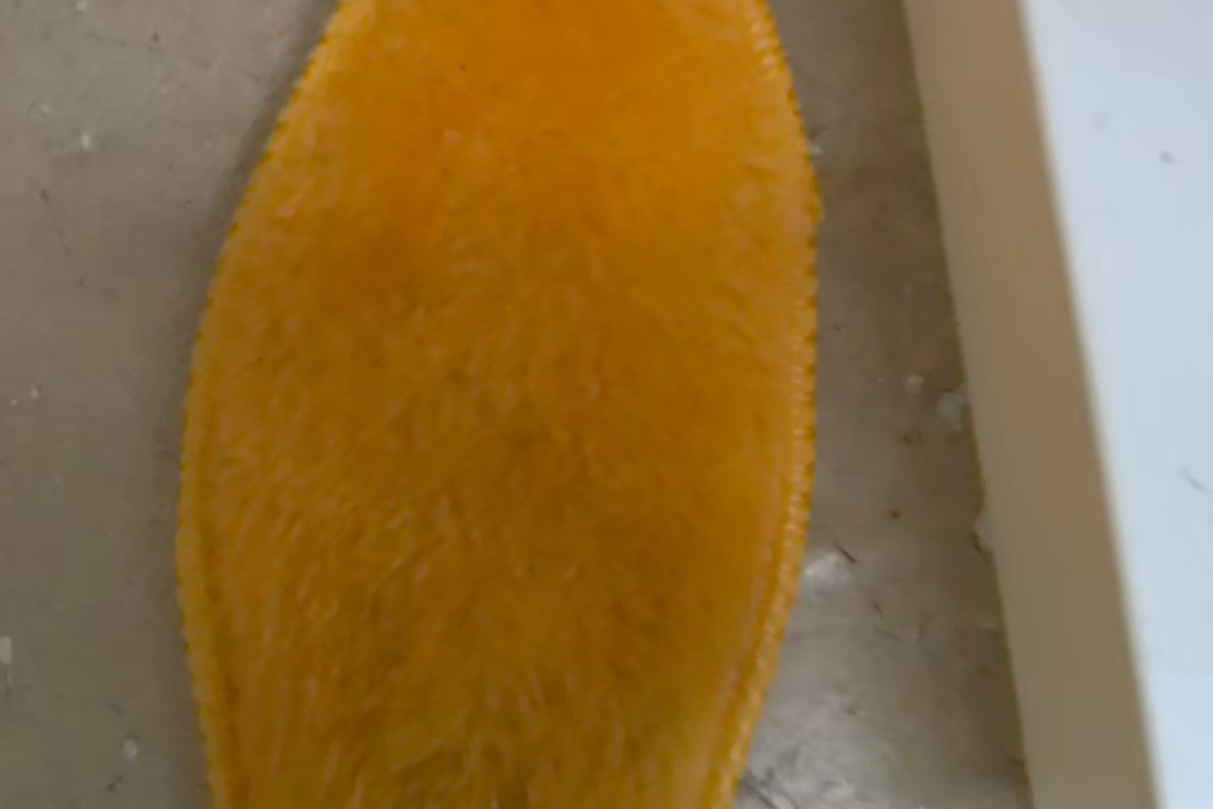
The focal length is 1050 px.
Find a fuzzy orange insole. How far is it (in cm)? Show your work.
Pixel: (501, 412)
Opposite edges: (179, 564), (793, 576)
Apparent size = sqrt((793 - 179)**2 + (576 - 564)**2) = 614 px
Actual size ~ 7.7 cm
Depth = focal length * actual size / apparent size = 1050 * 7.7 / 614 = 13.2 cm
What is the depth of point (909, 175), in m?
0.142
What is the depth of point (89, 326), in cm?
13.8
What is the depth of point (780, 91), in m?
0.133
